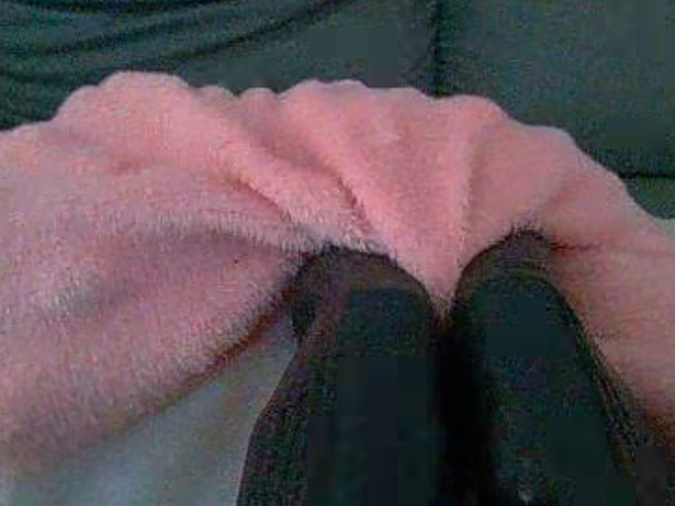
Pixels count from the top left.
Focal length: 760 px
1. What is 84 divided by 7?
84 divided by 7 is 12.
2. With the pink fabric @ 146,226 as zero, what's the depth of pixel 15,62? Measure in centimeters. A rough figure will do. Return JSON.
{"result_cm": 50}
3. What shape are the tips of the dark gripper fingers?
The tips of the dark fingers are rounded.
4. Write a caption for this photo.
Two dark gripper fingers press into a soft, fuzzy pink cloth in front of a dark, cushioned surface.
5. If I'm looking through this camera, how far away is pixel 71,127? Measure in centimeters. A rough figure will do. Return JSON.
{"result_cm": 13}
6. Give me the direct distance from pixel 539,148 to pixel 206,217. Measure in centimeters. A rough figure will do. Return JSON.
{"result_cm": 5}
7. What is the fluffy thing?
A pink piece of fabric, perhaps a blanket
